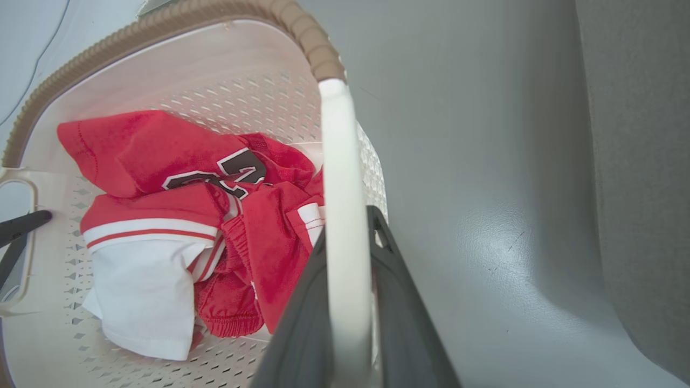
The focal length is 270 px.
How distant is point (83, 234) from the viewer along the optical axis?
0.204 metres

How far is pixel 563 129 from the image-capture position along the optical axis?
0.204 m

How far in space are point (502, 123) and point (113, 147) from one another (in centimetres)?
31.2

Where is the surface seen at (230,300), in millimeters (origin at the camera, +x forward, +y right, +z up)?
(227, -100, -93)

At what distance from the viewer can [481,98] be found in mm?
223

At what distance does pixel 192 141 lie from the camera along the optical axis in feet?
0.676

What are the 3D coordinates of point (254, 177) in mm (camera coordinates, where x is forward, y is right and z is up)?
(233, -81, 14)

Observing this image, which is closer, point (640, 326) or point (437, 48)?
point (640, 326)

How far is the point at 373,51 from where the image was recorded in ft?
0.830

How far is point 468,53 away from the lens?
228 millimetres

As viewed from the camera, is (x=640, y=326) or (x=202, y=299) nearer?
(x=640, y=326)

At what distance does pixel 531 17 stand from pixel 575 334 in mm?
256

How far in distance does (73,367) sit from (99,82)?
21.2 cm

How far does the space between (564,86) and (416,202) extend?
149 mm

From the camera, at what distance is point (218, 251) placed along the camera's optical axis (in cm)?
21.5

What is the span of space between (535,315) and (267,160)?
250mm

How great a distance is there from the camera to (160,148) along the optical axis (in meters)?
0.198

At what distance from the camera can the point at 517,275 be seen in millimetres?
205

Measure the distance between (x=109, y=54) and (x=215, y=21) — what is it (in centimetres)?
7.5

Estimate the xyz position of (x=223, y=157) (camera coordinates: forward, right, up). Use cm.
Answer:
(21.7, -10.1, 3.0)
